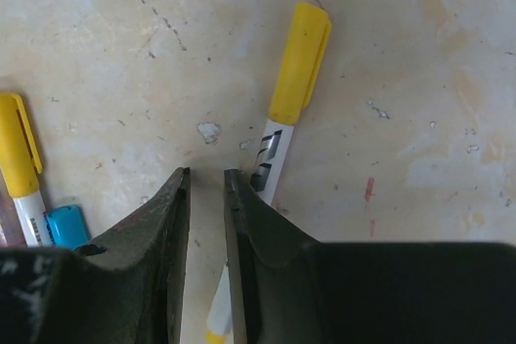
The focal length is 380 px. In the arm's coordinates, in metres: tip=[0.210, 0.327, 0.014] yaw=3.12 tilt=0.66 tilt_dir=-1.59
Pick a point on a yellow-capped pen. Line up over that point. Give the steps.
Yellow-capped pen: at (310, 30)
Where the gripper would land: (208, 170)
Offset right in the image ≈ 0.035 m
Offset up in the image ≈ 0.054 m
Image right, in the arm's axes = (cos(yaw), sin(yaw)) = (cos(3.12), sin(3.12)) = (-1.000, 0.022)
Image up, in the arm's axes = (-sin(yaw), cos(yaw)) = (-0.022, -1.000)
Move = offset right × image right + offset up × image up = 0.035 × (-1.000, 0.022) + 0.054 × (-0.022, -1.000) = (-0.036, -0.053) m
Goal = tip + move = (0.210, 0.327) + (-0.036, -0.053) = (0.174, 0.274) m
Length of the move = √((-0.036)² + (-0.053)²) = 0.064 m
Lined up before moving (within 0.02 m)? 0.064 ≥ 0.02, so no
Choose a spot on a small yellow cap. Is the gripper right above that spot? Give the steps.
Small yellow cap: at (212, 335)
Where the gripper would land: (208, 170)
Offset right in the image ≈ 0.002 m
Offset up in the image ≈ -0.077 m
Image right, in the arm's axes = (cos(yaw), sin(yaw)) = (cos(3.12), sin(3.12)) = (-1.000, 0.022)
Image up, in the arm's axes = (-sin(yaw), cos(yaw)) = (-0.022, -1.000)
Move = offset right × image right + offset up × image up = 0.002 × (-1.000, 0.022) + (-0.077) × (-0.022, -1.000) = (0.000, 0.077) m
Goal = tip + move = (0.210, 0.327) + (0.000, 0.077) = (0.210, 0.404) m
Length of the move = √(0.000² + 0.077²) = 0.077 m
Lined up (within 0.02 m)? 0.077 ≥ 0.02, so no
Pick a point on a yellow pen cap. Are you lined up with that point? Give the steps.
Yellow pen cap: at (1, 108)
Where the gripper would land: (208, 170)
Offset right in the image ≈ -0.076 m
Offset up in the image ≈ 0.025 m
Image right, in the arm's axes = (cos(yaw), sin(yaw)) = (cos(3.12), sin(3.12)) = (-1.000, 0.022)
Image up, in the arm's axes = (-sin(yaw), cos(yaw)) = (-0.022, -1.000)
Move = offset right × image right + offset up × image up = -0.076 × (-1.000, 0.022) + 0.025 × (-0.022, -1.000) = (0.075, -0.027) m
Goal = tip + move = (0.210, 0.327) + (0.075, -0.027) = (0.285, 0.300) m
Length of the move = √(0.075² + (-0.027)²) = 0.080 m
Lined up (within 0.02 m)? 0.080 ≥ 0.02, so no
